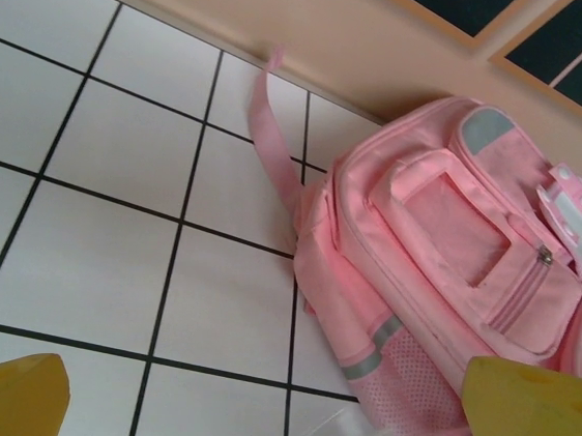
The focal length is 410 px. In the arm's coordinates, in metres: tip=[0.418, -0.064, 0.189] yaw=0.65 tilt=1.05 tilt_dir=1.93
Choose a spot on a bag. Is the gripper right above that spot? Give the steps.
Bag: at (430, 265)
Where the gripper would land: (122, 425)
Error right in the image ≈ 0.160 m
Error up in the image ≈ 0.091 m
Image right, in the arm's axes = (cos(yaw), sin(yaw)) = (cos(0.65), sin(0.65)) = (0.796, 0.605)
Image up, in the arm's axes = (-sin(yaw), cos(yaw)) = (-0.605, 0.796)
Move = error right × image right + error up × image up = 0.160 × (0.796, 0.605) + 0.091 × (-0.605, 0.796) = (0.072, 0.169) m
Target = tip + move = (0.418, -0.064) + (0.072, 0.169) = (0.490, 0.105) m
Length of the move = √(0.072² + 0.169²) = 0.184 m
Lined up (within 0.02 m)? 0.184 ≥ 0.02, so no
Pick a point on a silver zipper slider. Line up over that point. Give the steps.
Silver zipper slider: at (545, 256)
Where the gripper would land: (122, 425)
Error right in the image ≈ 0.269 m
Error up in the image ≈ 0.114 m
Image right, in the arm's axes = (cos(yaw), sin(yaw)) = (cos(0.65), sin(0.65)) = (0.796, 0.605)
Image up, in the arm's axes = (-sin(yaw), cos(yaw)) = (-0.605, 0.796)
Move = error right × image right + error up × image up = 0.269 × (0.796, 0.605) + 0.114 × (-0.605, 0.796) = (0.145, 0.253) m
Target = tip + move = (0.418, -0.064) + (0.145, 0.253) = (0.563, 0.189) m
Length of the move = √(0.145² + 0.253²) = 0.292 m
Lined up before the move (within 0.02 m)? 0.292 ≥ 0.02, so no
